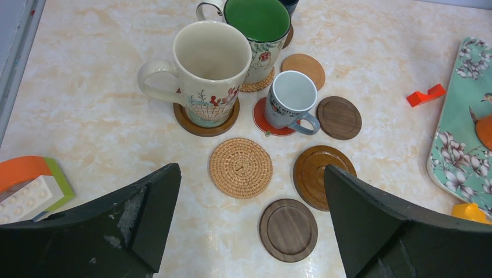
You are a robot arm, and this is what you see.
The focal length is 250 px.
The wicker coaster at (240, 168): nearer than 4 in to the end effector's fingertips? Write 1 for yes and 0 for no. 0
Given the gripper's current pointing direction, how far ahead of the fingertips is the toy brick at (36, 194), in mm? 57 mm along the approach axis.
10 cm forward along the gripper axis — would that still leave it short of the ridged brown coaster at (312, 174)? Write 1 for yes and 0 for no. 1
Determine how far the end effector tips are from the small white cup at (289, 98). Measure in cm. I estimate 27.6 cm.
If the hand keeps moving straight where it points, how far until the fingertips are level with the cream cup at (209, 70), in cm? It's 23.9 cm.
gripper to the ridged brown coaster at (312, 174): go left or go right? Pretty sure it's right.
